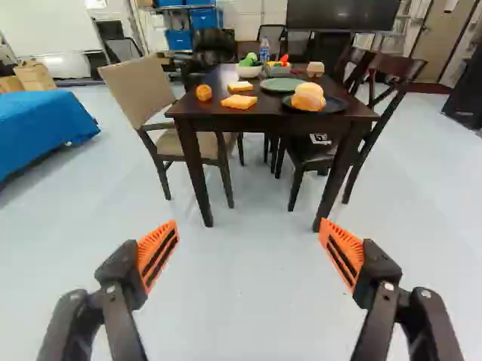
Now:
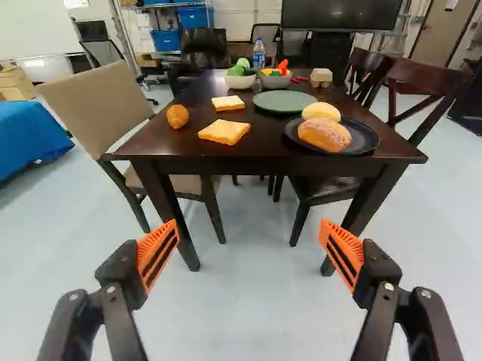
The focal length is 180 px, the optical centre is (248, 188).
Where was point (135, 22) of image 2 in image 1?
[150, 22]
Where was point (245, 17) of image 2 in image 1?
[253, 19]
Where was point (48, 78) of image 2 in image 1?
[67, 74]
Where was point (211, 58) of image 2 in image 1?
[220, 56]
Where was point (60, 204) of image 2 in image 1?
[91, 178]
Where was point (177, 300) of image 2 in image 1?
[196, 245]
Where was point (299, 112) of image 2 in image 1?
[294, 90]
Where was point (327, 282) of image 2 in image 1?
[317, 236]
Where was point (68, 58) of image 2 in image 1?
[85, 55]
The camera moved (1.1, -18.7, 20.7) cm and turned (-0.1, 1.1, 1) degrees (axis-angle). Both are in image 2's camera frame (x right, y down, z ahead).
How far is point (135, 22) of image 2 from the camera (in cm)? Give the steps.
Same point in image 1: (150, 22)
Lens distortion: small
Without the rotation = (150, 22) rotated by (0.1, -1.1, -1) degrees = (142, 21)
Shift in x = 142 - 135 = 7 px, too small to triangulate
Depth by eye ≈ 290.9 cm
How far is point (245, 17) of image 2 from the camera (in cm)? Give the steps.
Same point in image 1: (253, 19)
Lens distortion: small
Without the rotation = (253, 19) rotated by (0.1, -1.1, -1) degrees = (247, 18)
Shift in x = 247 - 245 = 2 px, too small to triangulate
Depth by eye ≈ 350.8 cm
